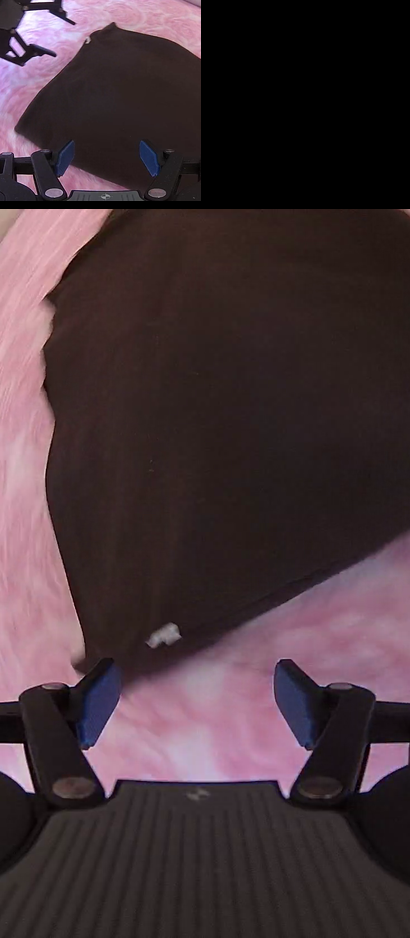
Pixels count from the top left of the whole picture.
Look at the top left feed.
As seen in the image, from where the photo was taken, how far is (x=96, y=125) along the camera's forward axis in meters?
0.244

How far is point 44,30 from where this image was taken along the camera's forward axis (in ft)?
1.210

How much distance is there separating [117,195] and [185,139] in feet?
0.673

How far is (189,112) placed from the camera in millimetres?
247

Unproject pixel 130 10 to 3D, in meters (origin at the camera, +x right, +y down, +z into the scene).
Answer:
(0.080, -0.240, 0.421)

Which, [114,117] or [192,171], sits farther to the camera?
[114,117]

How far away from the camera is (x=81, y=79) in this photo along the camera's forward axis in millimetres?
285

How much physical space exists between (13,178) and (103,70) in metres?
0.249

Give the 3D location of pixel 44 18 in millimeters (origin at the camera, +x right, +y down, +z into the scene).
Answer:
(-145, -209, 399)

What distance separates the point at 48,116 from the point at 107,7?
34.1 centimetres

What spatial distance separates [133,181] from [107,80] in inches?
6.25

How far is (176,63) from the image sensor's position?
0.311 meters

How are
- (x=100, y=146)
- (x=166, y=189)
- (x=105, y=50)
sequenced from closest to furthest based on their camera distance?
(x=166, y=189)
(x=100, y=146)
(x=105, y=50)

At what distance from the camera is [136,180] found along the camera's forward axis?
0.203 m

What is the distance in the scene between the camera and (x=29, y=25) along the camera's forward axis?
1.261ft

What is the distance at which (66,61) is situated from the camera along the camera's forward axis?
313 millimetres

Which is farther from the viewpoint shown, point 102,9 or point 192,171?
point 102,9
